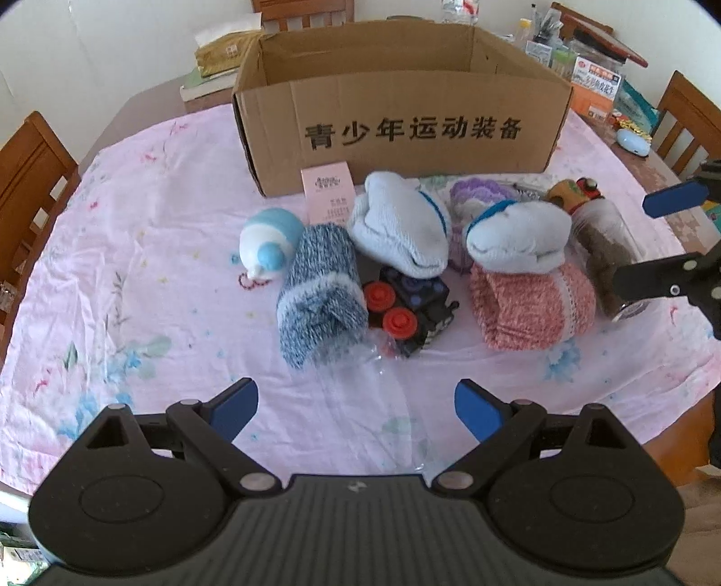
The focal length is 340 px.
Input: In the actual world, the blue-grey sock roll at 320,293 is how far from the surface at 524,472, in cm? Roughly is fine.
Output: ~13 cm
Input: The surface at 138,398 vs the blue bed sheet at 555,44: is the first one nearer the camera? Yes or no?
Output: I can't answer that: there isn't a blue bed sheet in the photo.
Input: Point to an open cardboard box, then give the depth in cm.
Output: 406,131, 24 cm
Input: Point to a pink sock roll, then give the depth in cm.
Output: 532,311, 18 cm
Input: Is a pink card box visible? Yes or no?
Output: Yes
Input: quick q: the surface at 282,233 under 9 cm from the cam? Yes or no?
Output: No
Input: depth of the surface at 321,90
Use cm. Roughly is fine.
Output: ~20 cm
